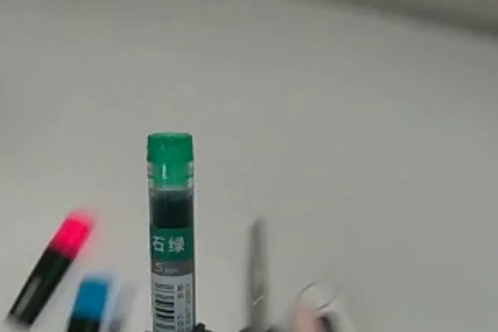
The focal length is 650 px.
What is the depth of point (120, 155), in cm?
59.4
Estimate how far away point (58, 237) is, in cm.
55.1
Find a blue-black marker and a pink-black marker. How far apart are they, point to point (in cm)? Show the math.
Blue-black marker: at (91, 299), depth ≈ 51.1 cm
Pink-black marker: at (73, 232), depth ≈ 55.1 cm
Gap in the image plane ≈ 5.9 cm
Depth gap = 55.1 − 51.1 = 4.0 cm
Total distance = √(gap in the image plane² + depth gap²) = √(5.9² + 4.0²) = 7.1 cm
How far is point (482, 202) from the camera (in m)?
0.464
